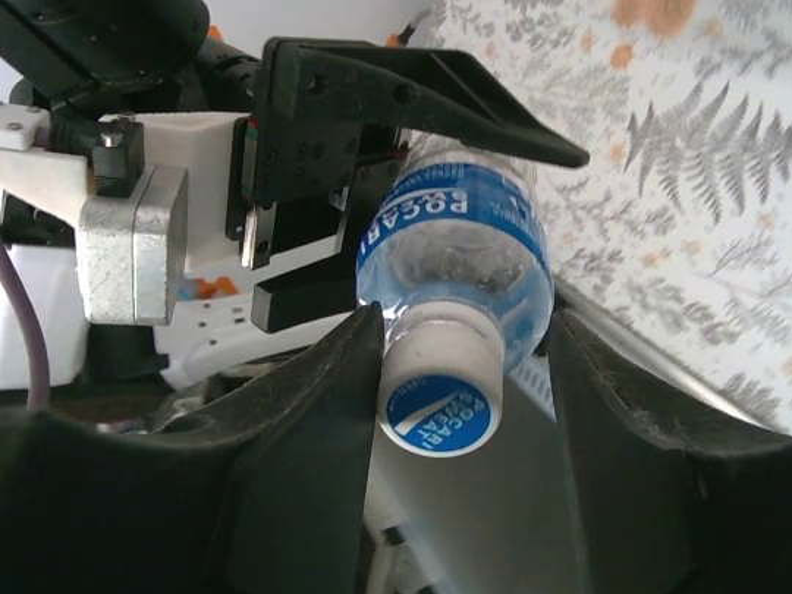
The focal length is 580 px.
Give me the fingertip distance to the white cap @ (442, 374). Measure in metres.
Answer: ~0.024 m
